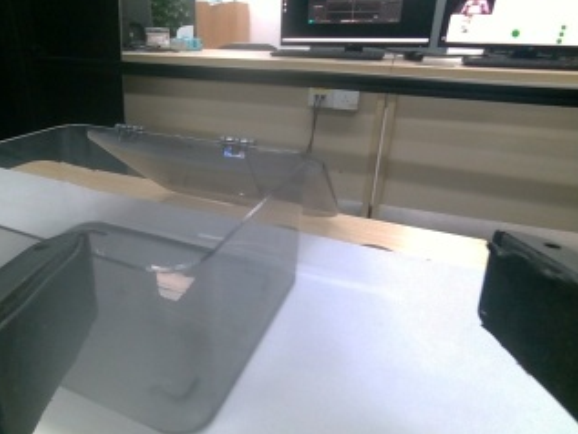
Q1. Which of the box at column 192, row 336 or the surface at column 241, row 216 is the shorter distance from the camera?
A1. The box at column 192, row 336.

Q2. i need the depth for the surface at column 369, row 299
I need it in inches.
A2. 11.8 inches.

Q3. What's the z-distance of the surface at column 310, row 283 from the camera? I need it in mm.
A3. 313 millimeters.

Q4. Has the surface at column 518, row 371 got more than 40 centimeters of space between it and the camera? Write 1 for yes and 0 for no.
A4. 0

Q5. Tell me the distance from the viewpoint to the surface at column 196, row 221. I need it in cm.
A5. 35.0 centimeters.

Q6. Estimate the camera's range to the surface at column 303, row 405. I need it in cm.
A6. 21.2 centimeters.

